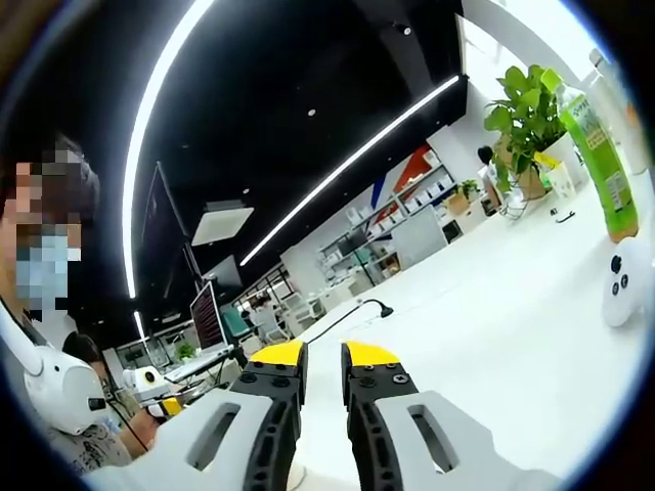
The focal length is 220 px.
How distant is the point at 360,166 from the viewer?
4521 mm

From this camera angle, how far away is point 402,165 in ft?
15.592

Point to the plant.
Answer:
(524, 121)

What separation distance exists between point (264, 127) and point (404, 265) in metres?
2.290

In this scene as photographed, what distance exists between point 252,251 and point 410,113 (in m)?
4.359

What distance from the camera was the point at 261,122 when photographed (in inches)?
88.76

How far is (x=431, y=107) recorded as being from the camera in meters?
3.417

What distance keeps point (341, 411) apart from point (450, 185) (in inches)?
194.12

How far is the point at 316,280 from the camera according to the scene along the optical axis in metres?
5.349

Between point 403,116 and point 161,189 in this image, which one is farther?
point 403,116

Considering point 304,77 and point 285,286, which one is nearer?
point 304,77

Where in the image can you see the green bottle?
(596, 164)

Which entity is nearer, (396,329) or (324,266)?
(396,329)

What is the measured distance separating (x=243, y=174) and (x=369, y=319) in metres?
2.990

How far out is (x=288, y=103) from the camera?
2.193 meters

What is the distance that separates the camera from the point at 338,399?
0.254 meters

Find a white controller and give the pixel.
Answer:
(620,282)

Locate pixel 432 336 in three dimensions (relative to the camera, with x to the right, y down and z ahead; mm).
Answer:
(167, 143, 287)

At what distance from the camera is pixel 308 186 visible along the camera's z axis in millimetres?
4196

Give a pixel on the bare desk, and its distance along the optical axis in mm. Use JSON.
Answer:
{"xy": [491, 338], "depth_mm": 177}

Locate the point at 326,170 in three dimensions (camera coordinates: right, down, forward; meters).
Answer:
(0.025, -1.448, 4.004)
